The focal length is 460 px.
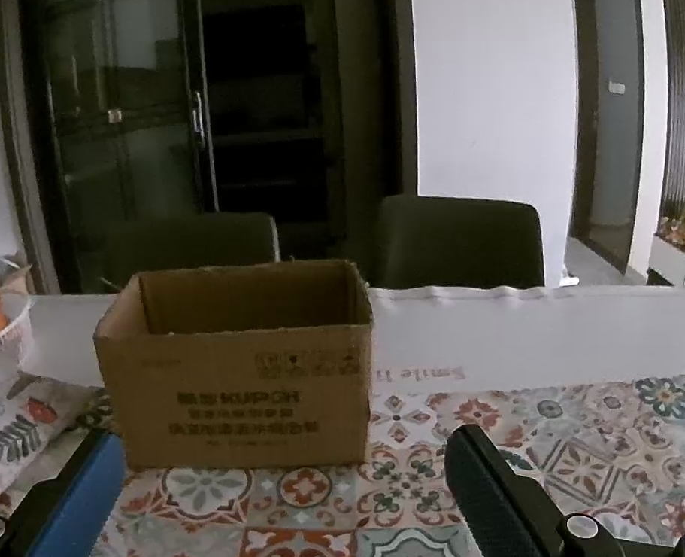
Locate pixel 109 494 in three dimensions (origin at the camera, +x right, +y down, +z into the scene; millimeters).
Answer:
(-57, 53, 95)

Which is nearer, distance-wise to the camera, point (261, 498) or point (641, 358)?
point (261, 498)

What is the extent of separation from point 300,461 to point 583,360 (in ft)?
1.337

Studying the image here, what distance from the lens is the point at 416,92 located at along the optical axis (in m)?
1.423

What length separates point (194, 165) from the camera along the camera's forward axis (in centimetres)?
159.7

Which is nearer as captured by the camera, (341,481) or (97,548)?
(97,548)

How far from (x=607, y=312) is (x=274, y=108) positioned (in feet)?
4.415

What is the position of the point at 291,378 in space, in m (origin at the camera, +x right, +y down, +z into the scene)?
(-0.040, 0.080, 0.363)

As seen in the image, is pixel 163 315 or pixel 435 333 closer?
pixel 163 315

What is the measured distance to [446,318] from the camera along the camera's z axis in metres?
0.685

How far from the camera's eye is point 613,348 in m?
0.589

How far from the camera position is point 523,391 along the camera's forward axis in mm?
514

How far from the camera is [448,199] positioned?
0.952m

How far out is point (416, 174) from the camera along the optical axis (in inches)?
59.88

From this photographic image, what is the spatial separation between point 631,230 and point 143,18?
302.3 centimetres

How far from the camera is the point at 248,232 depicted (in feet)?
2.745

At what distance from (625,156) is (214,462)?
3.326 m

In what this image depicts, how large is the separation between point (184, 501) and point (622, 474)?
423 millimetres

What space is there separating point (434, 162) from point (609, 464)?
4.136ft

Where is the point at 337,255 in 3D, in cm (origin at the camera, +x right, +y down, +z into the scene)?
(-1.7, -9.3, 187.9)

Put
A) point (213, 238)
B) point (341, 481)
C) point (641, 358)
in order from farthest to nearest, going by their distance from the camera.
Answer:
point (213, 238)
point (641, 358)
point (341, 481)

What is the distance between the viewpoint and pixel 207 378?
35.6 centimetres

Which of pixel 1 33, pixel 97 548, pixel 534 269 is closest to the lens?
pixel 97 548
